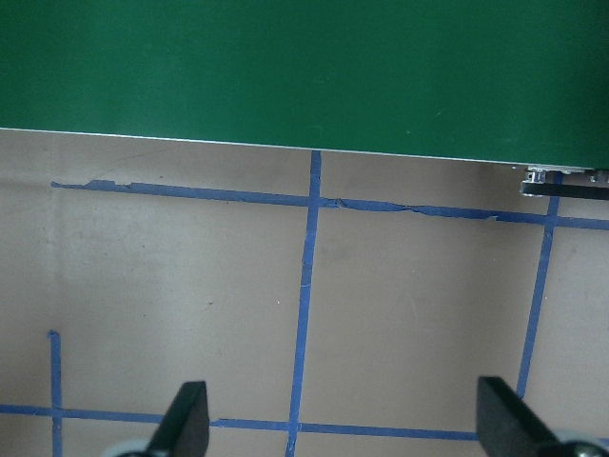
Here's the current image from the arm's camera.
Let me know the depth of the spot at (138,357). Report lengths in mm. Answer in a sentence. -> As far as I can tell, the spot at (138,357) is 455mm from the camera.
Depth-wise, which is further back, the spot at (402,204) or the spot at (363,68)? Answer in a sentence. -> Of the spot at (402,204) and the spot at (363,68), the more distant from the viewpoint is the spot at (402,204).
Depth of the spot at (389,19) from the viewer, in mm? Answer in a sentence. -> The distance between the lens and the spot at (389,19) is 339mm.
